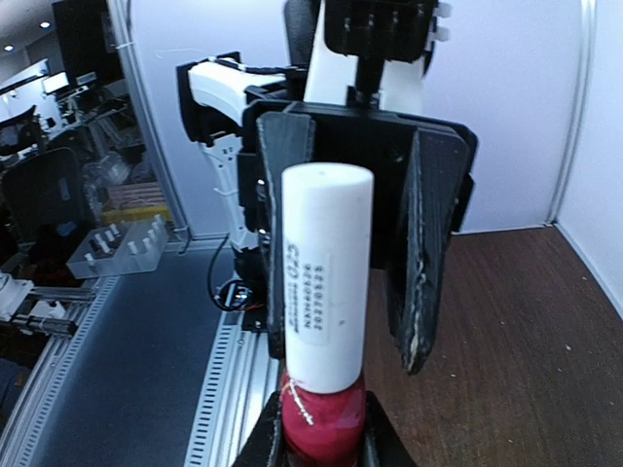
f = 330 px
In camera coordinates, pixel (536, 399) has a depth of 39.6 cm.
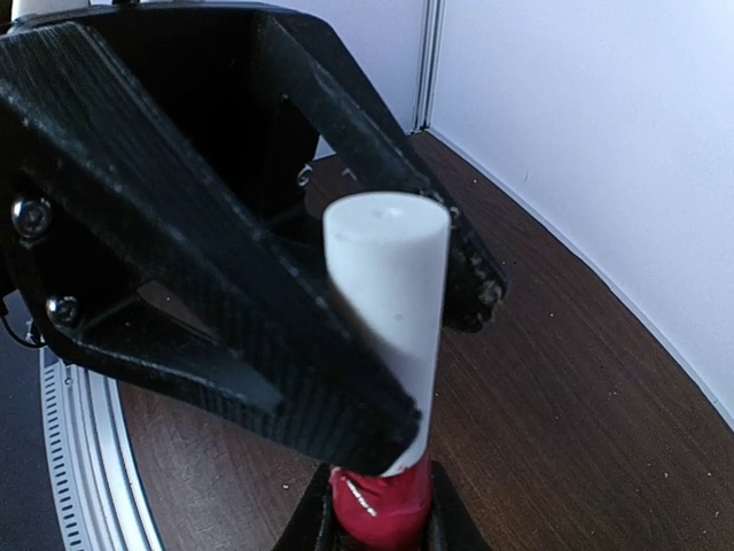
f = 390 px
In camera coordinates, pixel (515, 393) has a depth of 43.4 cm.
